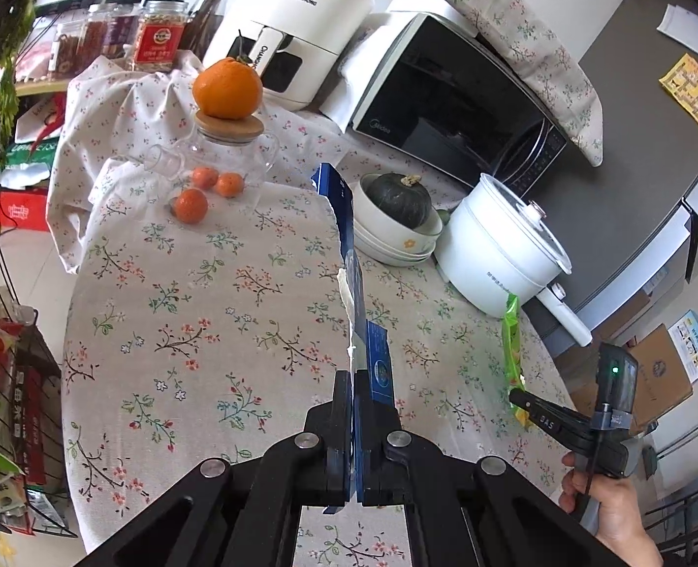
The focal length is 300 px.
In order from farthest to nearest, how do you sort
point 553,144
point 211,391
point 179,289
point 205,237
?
1. point 553,144
2. point 205,237
3. point 179,289
4. point 211,391

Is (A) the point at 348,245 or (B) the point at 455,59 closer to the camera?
(A) the point at 348,245

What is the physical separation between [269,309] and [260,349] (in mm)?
50

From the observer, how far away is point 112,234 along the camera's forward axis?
259 mm

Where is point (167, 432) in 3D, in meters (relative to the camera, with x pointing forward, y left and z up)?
(0.178, 0.139, -0.111)

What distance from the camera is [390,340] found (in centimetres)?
36.1

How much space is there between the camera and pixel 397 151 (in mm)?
552

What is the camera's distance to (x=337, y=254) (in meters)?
0.428

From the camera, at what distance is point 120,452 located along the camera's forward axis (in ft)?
0.482

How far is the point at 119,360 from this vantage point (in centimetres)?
19.1

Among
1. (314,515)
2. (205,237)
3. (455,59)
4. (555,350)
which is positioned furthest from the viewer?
(555,350)

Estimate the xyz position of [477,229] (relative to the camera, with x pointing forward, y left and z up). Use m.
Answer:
(0.454, -0.208, 0.090)

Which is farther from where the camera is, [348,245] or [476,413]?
[476,413]

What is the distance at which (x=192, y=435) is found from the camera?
0.188 meters

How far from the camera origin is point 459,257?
484 mm

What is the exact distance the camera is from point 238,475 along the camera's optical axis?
0.065 m

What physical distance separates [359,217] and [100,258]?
13.38 inches

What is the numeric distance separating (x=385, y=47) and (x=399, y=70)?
2.03 inches

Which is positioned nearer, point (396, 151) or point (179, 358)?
point (179, 358)

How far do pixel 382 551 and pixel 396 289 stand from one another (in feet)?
1.106

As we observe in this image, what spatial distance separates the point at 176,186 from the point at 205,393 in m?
0.285

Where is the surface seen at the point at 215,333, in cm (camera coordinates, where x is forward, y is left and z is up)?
(25.8, 12.4, -4.5)

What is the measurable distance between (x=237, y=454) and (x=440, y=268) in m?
0.444
